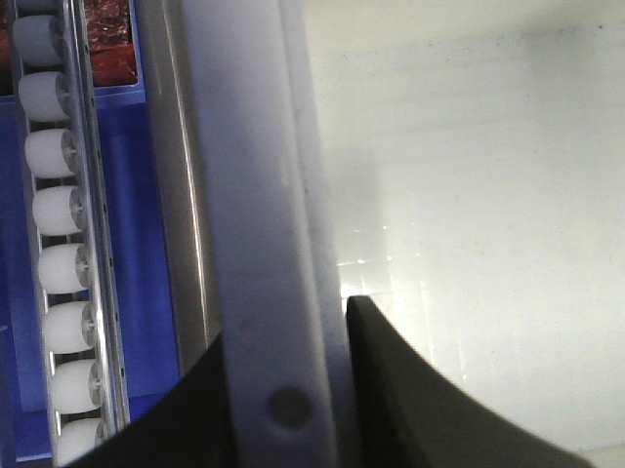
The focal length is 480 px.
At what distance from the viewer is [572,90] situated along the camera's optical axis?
1.003ft

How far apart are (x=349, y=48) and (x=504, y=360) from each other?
211mm

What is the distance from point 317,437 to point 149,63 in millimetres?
209

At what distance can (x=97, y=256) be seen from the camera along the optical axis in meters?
0.280

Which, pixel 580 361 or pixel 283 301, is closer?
pixel 283 301

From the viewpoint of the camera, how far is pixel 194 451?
2.52 inches

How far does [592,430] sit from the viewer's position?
29.0cm

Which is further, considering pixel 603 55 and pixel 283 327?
pixel 603 55

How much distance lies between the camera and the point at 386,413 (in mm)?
84

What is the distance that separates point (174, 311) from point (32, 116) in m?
0.147

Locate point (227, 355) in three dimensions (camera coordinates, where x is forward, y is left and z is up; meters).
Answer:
(0.079, 0.012, -0.023)

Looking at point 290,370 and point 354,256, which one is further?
point 354,256

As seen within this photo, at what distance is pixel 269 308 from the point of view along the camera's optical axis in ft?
0.261

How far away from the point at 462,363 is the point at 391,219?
0.097 metres

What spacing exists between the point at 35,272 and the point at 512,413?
0.963 feet

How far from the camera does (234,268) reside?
0.075 metres

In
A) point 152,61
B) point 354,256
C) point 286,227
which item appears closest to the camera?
point 286,227

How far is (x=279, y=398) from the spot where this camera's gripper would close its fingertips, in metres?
0.037

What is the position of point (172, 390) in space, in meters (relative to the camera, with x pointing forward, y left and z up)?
(0.082, 0.022, -0.030)

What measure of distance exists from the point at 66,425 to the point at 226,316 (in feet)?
0.822

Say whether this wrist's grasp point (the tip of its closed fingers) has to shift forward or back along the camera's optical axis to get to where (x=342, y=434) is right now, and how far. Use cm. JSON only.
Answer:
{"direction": "back", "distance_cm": 2.7}

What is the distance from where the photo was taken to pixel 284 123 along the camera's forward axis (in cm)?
7.4

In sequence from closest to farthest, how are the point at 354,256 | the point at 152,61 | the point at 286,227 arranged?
the point at 286,227
the point at 152,61
the point at 354,256

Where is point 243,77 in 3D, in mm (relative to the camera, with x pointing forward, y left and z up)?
(73, 8, 21)

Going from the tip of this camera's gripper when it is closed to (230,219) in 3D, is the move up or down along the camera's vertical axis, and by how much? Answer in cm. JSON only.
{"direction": "up", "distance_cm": 3.0}

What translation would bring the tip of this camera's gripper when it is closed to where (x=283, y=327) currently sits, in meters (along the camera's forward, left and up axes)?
(-0.039, 0.003, 0.011)

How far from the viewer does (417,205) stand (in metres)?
0.296
